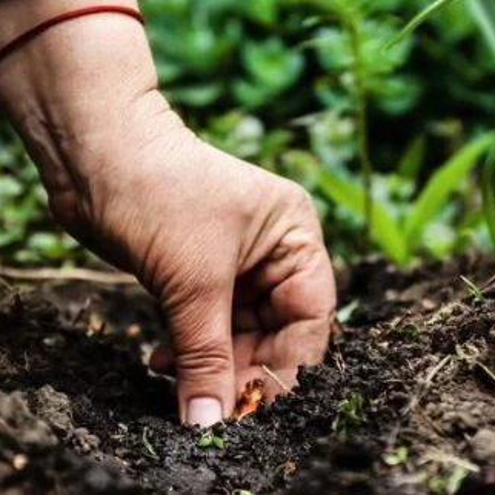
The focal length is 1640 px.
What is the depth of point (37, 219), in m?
1.018
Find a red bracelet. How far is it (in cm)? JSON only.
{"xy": [46, 26], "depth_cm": 63.8}
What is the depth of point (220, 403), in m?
0.670
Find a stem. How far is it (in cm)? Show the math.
Position in the image: (360, 111)
Edges: (354, 13), (369, 243)
Size in the image = sqrt((369 - 354)^2 + (243 - 13)^2) = 230 px
Real size: about 12.4 cm
Distance from the camera = focal length * real size / size in the image = 1640 * 12.4 / 230 = 88.4 cm
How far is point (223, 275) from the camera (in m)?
0.667
